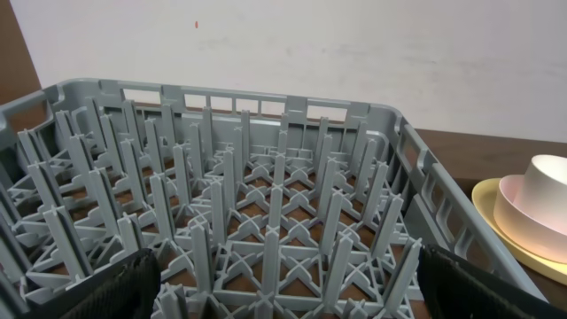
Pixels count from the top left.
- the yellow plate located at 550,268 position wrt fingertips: Right by 274 mm; down by 158 mm; forward by 145 mm
